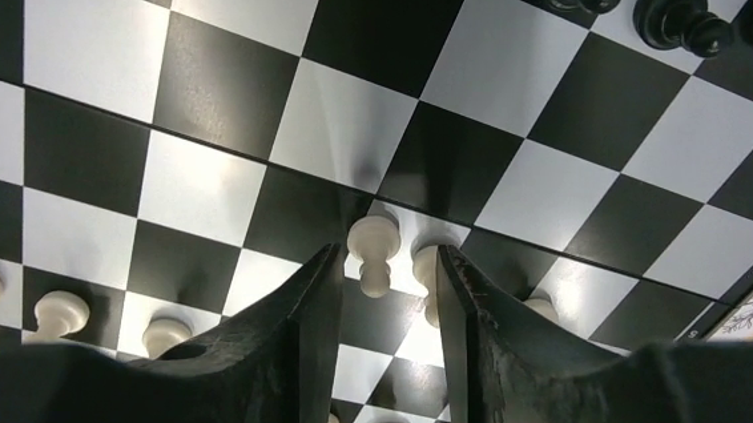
Should a person facing the camera turn right to look at the cream-white pawn at (164, 333)?
Yes.
Would moving the white pawn at (374, 241) rightward in the camera view bring it horizontally closer to the small black pawn at (672, 17)?
Yes.
If the cream-white pawn at (164, 333) were shoved sideways into the small black pawn at (672, 17), which side of the cream-white pawn at (164, 333) would take the hit, right or left, as the camera sees it?
Right.
Reading the picture upward from its lower edge, which comes last, the cream-white pawn at (164, 333) or the white pawn at (374, 241)?
The white pawn.
If they were exactly equal in size, which would fill less of the frame: the cream-white pawn at (164, 333) or the small black pawn at (672, 17)?
The cream-white pawn.
If both were the same real size, which would look smaller in the photo: the cream-white pawn at (164, 333) or the small black pawn at (672, 17)?
The cream-white pawn.
